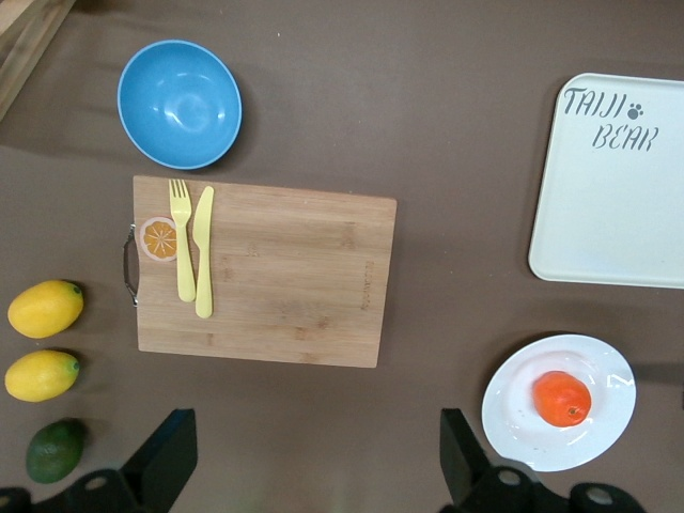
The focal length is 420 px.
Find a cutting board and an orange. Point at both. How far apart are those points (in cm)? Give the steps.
Cutting board: pixel (300, 257), depth: about 53.7 cm
Orange: pixel (561, 395), depth: about 55.7 cm
Gap across the image: about 39.8 cm
Depth gap = 55.7 - 53.7 = 2.0 cm
Distance = sqrt(gap across the image^2 + depth gap^2) = sqrt(39.8^2 + 2.0^2) = 39.9 cm
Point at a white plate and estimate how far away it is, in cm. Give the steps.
Location: (518, 433)
Edges: (487, 438), (629, 367)
Size in the image = sqrt((629 - 487)^2 + (438 - 367)^2) = 159 px
Physical size: about 22.7 cm
Depth = focal length * physical size / size in the image = 420 * 22.7 / 159 = 60.0 cm
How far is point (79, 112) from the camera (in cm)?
49.4
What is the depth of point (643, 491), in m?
0.668
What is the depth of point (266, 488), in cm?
63.4
